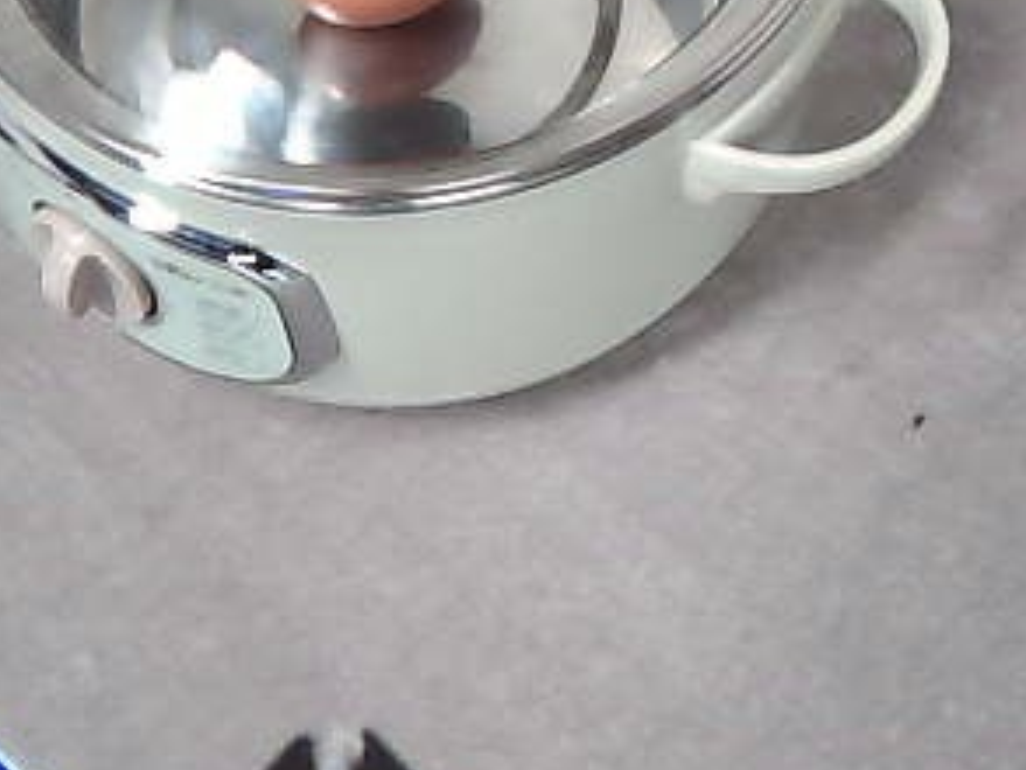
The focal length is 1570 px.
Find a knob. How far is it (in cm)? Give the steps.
Position in the image: (85, 274)
Edge pixels: (32, 224), (131, 323)
Size in the image = √((131 − 32)² + (323 − 224)²) = 140 px
Physical size ≈ 3.6 cm
Depth = focal length × physical size / size in the image = 1570 × 3.6 / 140 = 40.4 cm
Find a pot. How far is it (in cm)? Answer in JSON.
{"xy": [442, 204], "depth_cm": 35.3}
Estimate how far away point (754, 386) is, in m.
0.473
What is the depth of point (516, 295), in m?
0.394
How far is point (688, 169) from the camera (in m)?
0.376
